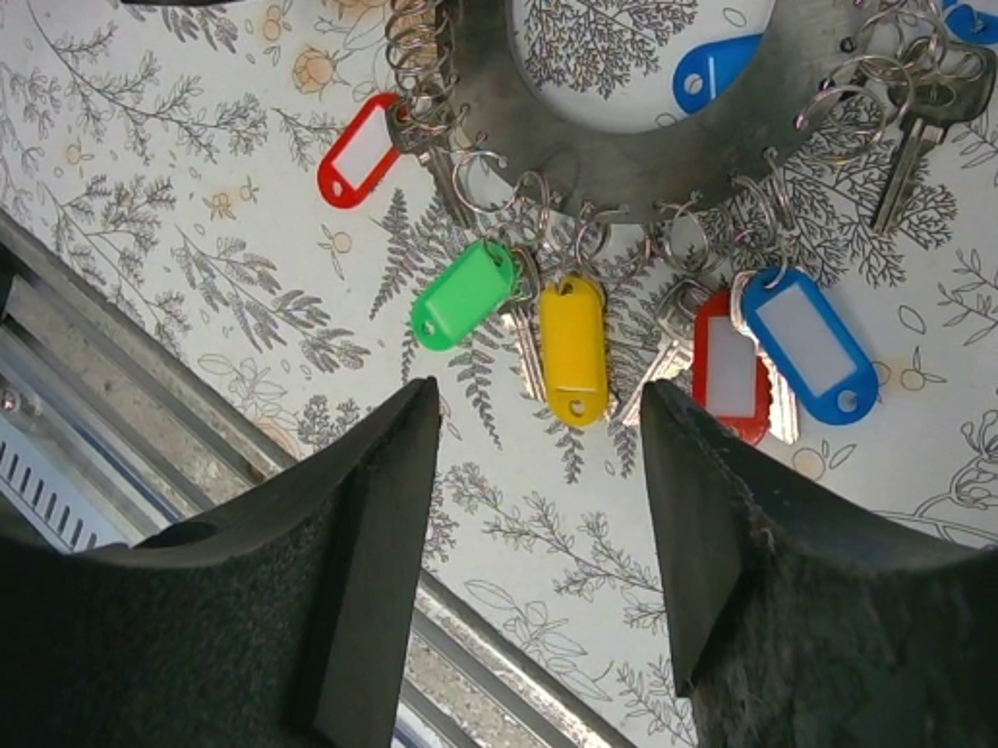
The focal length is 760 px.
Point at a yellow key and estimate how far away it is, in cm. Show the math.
Location: (569, 308)
Edges: (570, 277), (577, 426)
Apparent size = √((577 - 570)² + (426 - 277)²) = 149 px
Actual size ≈ 4.8 cm
Depth = focal length · actual size / apparent size = 760 · 4.8 / 149 = 24.5 cm
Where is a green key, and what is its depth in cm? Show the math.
Location: (467, 294)
Edges: (444, 274), (485, 317)
Apparent size = √((485 - 444)² + (317 - 274)²) = 59 px
Actual size ≈ 2.1 cm
Depth = focal length · actual size / apparent size = 760 · 2.1 / 59 = 27.1 cm
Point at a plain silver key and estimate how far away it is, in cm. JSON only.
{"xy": [956, 95], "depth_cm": 19.7}
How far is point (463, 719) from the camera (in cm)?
28.4
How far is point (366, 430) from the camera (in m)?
0.113
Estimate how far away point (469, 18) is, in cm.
25.1
